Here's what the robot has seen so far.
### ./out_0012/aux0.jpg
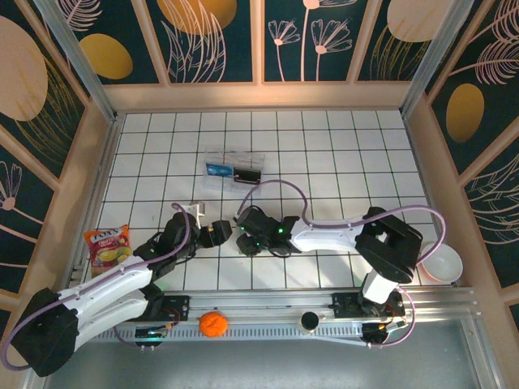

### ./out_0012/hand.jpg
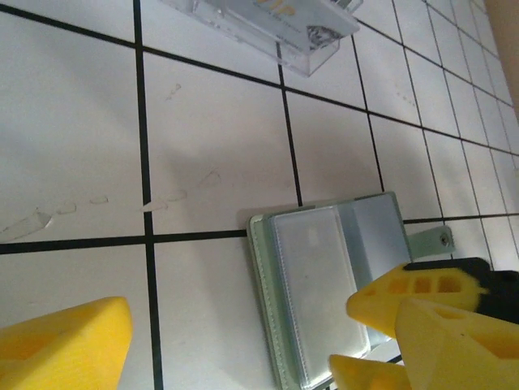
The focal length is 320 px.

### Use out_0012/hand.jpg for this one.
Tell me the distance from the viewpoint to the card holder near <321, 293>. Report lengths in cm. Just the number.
18.9

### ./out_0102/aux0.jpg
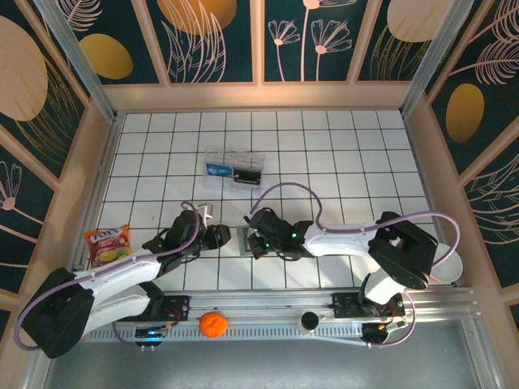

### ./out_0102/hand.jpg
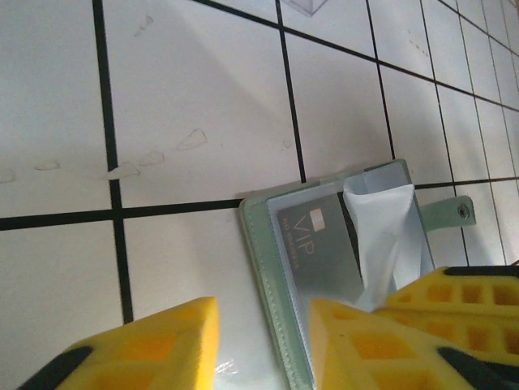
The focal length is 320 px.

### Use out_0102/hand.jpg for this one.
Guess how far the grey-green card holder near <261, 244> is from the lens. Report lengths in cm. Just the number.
14.8

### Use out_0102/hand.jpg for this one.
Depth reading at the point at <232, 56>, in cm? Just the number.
16.2

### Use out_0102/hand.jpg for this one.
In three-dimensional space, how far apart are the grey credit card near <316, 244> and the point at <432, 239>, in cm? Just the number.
14.7

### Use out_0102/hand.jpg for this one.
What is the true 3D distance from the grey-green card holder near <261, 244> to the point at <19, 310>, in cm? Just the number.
9.1

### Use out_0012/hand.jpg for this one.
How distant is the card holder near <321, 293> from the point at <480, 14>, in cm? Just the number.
68.4

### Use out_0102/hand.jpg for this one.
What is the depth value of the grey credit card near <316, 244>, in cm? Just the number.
16.4

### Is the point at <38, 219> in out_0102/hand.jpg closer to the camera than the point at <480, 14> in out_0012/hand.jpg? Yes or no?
Yes.

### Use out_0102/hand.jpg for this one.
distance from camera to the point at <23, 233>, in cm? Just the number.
10.0

